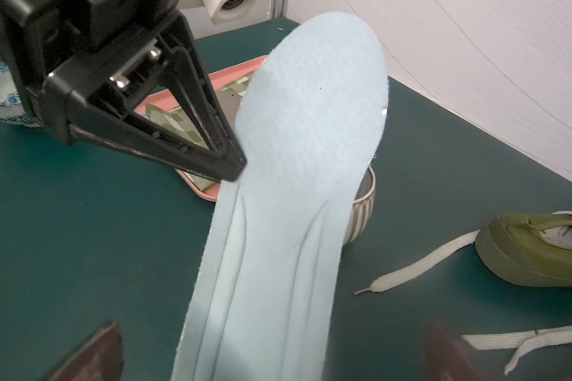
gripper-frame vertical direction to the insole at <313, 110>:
up
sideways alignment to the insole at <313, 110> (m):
0.024 to the right
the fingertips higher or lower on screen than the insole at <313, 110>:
lower
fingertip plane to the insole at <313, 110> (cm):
8.1
